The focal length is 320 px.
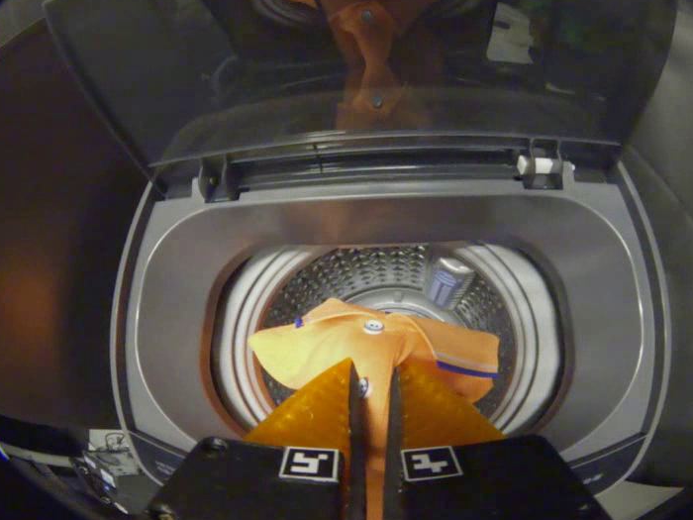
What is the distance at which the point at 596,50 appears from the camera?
9.0cm

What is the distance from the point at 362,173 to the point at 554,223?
0.439 ft

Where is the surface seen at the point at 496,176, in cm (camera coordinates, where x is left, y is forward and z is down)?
(-9.2, 17.4, -5.8)

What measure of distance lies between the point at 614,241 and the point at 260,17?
25.1 centimetres

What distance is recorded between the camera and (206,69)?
0.443 ft

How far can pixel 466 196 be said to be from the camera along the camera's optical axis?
0.173m

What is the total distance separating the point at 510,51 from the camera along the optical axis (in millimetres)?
111

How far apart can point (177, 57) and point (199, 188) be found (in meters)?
0.109

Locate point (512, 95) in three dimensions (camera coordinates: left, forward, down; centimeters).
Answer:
(-9.1, 13.7, -10.4)

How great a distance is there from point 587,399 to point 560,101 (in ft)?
0.692

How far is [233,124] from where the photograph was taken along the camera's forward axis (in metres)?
0.174

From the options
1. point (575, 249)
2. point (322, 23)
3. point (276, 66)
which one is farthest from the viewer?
point (575, 249)

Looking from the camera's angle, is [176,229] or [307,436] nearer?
[307,436]

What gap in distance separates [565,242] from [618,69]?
0.141 metres

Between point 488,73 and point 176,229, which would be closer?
point 488,73

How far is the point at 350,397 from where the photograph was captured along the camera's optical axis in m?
0.109

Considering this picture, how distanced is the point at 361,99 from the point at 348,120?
17mm

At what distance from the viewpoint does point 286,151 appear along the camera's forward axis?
190 millimetres

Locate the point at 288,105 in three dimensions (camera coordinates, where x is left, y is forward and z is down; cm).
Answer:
(3.6, 16.1, -10.0)

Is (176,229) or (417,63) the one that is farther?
(176,229)

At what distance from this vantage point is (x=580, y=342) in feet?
0.544

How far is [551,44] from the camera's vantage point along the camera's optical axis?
98 mm

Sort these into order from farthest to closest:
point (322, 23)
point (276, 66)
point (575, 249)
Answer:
1. point (575, 249)
2. point (276, 66)
3. point (322, 23)
